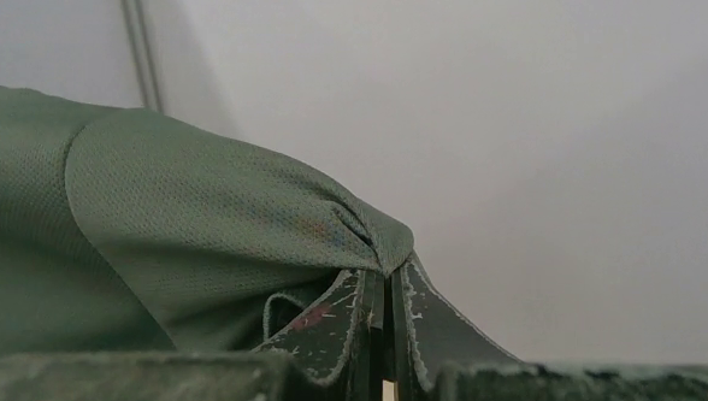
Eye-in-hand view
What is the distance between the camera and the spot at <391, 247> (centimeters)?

roughly 13.2 cm

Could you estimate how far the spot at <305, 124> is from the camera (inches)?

roughly 31.6 in

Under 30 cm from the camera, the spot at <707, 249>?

no

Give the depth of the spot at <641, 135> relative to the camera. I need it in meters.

roughly 0.540 m

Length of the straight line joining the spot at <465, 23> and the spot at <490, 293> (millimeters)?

roughly 372 mm

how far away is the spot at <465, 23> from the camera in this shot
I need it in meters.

roughly 0.604 m

